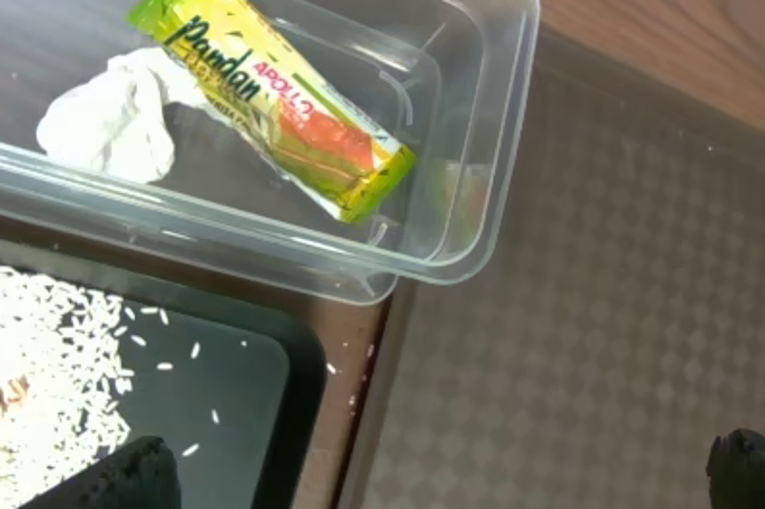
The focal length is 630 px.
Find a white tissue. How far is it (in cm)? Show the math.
Position in the image: (103, 135)
Edge pixels: (85, 85), (172, 158)
Apparent size = √((172 − 85)² + (158 − 85)²) = 114 px
True size ≈ 4.4 cm
Distance from the camera = focal length × true size ÷ apparent size = 630 × 4.4 ÷ 114 = 24.3 cm
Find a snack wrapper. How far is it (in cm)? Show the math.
Position in the image: (313, 135)
Edge pixels: (236, 126), (301, 58)
Apparent size = √((301 − 236)² + (126 − 58)²) = 94 px
True size ≈ 4.3 cm
Distance from the camera = focal length × true size ÷ apparent size = 630 × 4.3 ÷ 94 = 28.8 cm
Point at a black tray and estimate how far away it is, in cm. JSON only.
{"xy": [257, 380], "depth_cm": 28.8}
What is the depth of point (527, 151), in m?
0.358
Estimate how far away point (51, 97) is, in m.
0.276
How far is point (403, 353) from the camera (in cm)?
31.3
